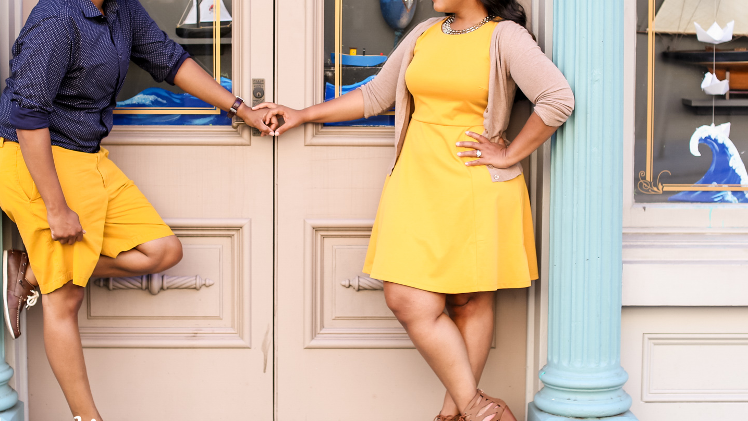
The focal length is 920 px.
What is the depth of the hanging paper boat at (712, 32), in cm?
358.2
